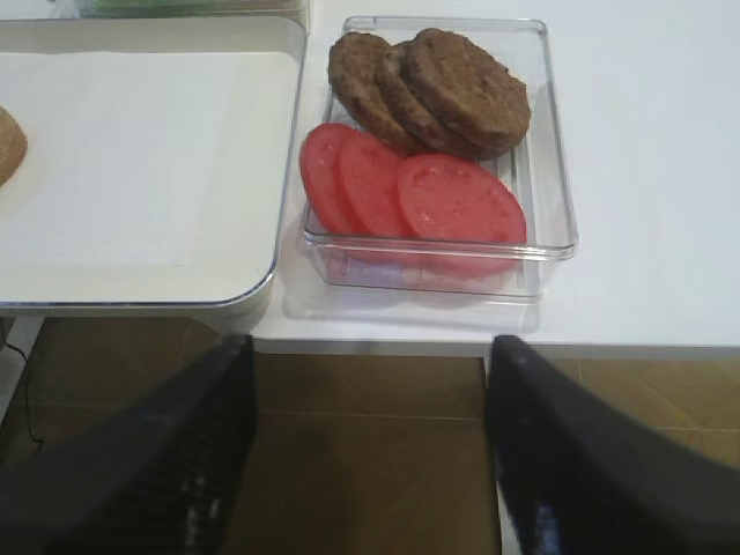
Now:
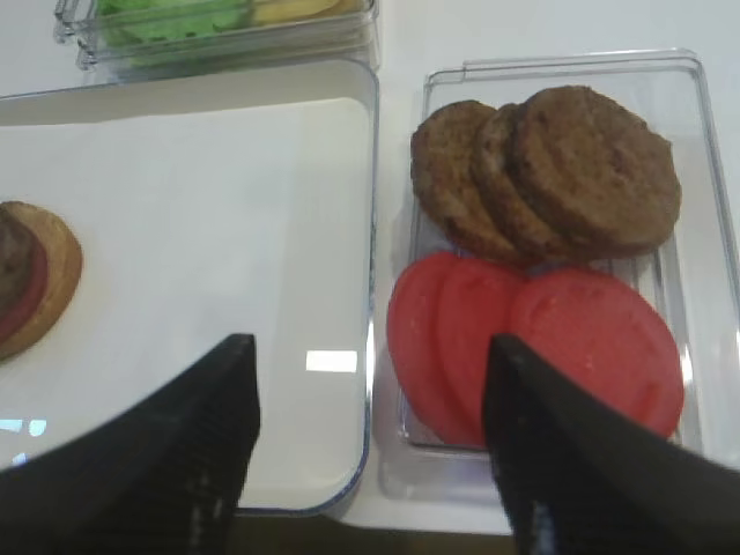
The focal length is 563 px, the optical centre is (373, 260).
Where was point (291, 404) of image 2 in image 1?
[211, 255]
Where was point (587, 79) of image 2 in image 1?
[466, 33]
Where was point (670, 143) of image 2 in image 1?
[525, 85]
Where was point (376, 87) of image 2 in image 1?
[305, 38]
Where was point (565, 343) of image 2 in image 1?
[439, 198]
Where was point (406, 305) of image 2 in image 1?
[316, 146]
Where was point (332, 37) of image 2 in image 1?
[272, 0]
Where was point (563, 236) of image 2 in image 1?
[441, 122]
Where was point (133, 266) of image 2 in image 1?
[74, 155]
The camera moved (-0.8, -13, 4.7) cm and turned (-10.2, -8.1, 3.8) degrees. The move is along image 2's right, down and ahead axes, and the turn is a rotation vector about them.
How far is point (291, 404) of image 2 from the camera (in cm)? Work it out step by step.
Match in image 1: (211, 255)
Lens distortion: small
Without the rotation = (211, 255) rotated by (10.2, 8.1, -3.8) degrees = (289, 163)
Parallax in y = 163 − 404 = -241 px
Pixels from centre = 163 − 260 = -97 px
Depth = (focal length × move down − pixels from centre × move ahead) ÷ parallax = (563 × (-13) − (-97) × 4.7) ÷ (-241) = (-7319 − (-455.9)) ÷ (-241) = -6863.1 ÷ (-241) = 28.5 cm
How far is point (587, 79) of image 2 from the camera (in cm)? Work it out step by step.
Match in image 1: (466, 33)
Lens distortion: small
Without the rotation = (466, 33) rotated by (10.2, 8.1, -3.8) degrees = (543, -114)
Parallax in y = -114 − 79 = -193 px
Pixels from centre = -114 − 260 = -374 px
Depth = (focal length × move down − pixels from centre × move ahead) ÷ parallax = (563 × (-13) − (-374) × 4.7) ÷ (-193) = (-7319 − (-1757.8)) ÷ (-193) = -5561.2 ÷ (-193) = 28.8 cm
